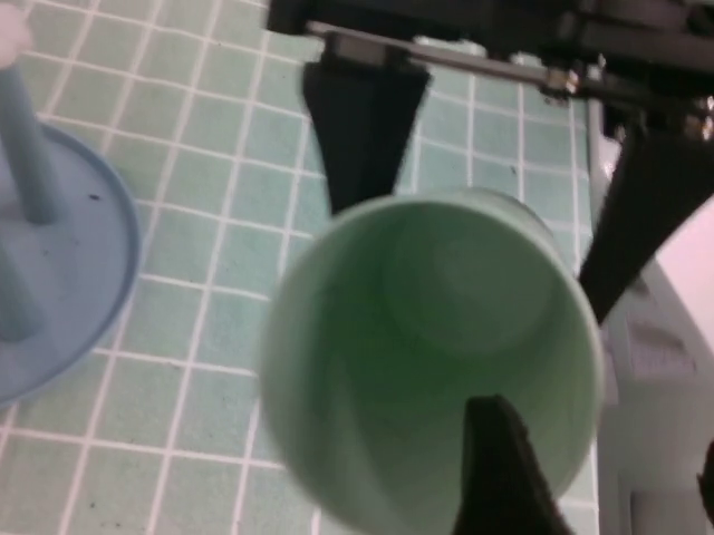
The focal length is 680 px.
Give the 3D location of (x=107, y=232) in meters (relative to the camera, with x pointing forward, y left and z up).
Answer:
(0.379, 0.139, 0.024)

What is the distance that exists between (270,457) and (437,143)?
242 mm

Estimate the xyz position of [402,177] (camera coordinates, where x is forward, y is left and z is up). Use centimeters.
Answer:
(44.8, -2.9, 6.5)

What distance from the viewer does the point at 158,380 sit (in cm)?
35.2

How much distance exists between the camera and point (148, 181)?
403mm

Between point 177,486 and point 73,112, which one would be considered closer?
point 177,486

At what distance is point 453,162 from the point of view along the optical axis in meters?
0.463

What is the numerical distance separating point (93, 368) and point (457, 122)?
0.290 m

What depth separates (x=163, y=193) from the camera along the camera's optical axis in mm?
402

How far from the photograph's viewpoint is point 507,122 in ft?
1.615

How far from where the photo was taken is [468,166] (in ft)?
1.524

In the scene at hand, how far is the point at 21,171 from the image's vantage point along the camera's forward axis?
1.105 feet

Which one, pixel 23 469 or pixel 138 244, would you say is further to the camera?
pixel 138 244

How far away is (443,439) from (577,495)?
0.247 meters

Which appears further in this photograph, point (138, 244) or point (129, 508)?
point (138, 244)

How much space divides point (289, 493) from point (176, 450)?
0.196 ft

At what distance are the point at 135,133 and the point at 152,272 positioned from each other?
0.315 feet

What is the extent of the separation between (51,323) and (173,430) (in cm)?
8.4

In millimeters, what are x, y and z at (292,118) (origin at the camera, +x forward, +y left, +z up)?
(449, 44, 104)

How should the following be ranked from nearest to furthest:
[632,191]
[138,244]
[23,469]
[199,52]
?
1. [632,191]
2. [23,469]
3. [138,244]
4. [199,52]

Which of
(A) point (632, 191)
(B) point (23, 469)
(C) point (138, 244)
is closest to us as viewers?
(A) point (632, 191)

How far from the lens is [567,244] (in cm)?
45.4

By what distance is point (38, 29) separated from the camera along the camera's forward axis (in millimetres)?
435
